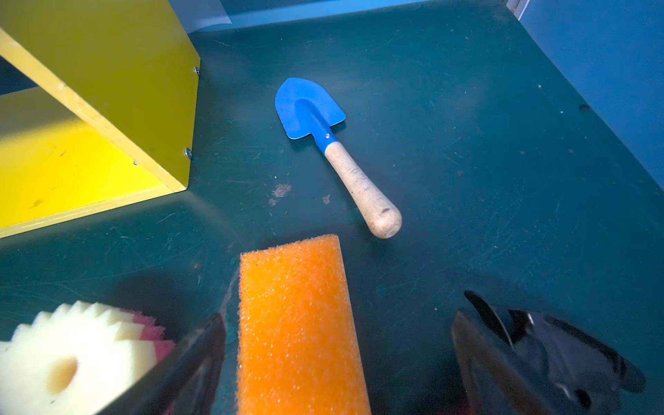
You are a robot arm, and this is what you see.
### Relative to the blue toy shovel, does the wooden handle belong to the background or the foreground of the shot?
the foreground

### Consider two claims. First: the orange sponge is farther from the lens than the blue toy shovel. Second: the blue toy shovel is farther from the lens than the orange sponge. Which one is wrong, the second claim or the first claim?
the first claim

